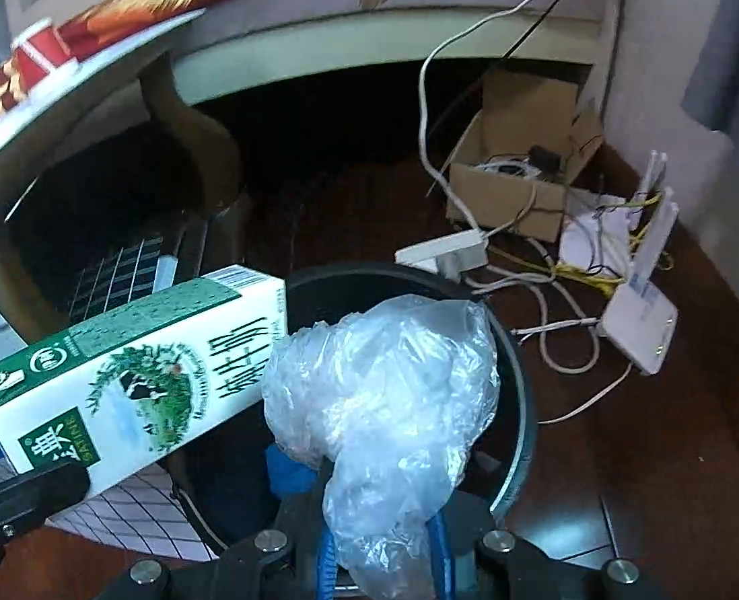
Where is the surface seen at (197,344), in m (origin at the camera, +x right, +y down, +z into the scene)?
(-0.063, 0.015, 0.141)

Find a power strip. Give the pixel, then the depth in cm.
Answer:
[443, 252], 59.3 cm

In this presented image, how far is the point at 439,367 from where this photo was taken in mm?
99

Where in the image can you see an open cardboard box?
[517, 175]

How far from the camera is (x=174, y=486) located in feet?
0.710

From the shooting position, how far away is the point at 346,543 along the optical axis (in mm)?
81

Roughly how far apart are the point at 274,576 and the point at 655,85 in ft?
2.807

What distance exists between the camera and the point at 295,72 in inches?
24.82

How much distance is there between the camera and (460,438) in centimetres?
9.2

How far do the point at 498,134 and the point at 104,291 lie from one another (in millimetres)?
814

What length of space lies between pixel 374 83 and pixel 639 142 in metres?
0.557

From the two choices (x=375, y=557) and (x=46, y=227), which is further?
(x=46, y=227)

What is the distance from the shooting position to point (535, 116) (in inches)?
29.41

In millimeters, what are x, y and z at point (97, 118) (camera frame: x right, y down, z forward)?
(-489, -349, 581)

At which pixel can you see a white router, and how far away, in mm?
[641,316], 498 mm

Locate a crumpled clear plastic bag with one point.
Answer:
(383, 403)

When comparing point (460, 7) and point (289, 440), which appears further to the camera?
point (460, 7)

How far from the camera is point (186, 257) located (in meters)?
0.624

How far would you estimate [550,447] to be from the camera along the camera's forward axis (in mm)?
440

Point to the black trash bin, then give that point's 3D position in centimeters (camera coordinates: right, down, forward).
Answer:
(517, 444), at (8.4, 8.0, 21.2)

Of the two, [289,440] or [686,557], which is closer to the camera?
[289,440]

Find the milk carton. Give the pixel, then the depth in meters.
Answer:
(141,390), 0.125 meters

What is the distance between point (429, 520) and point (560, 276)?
0.599 metres
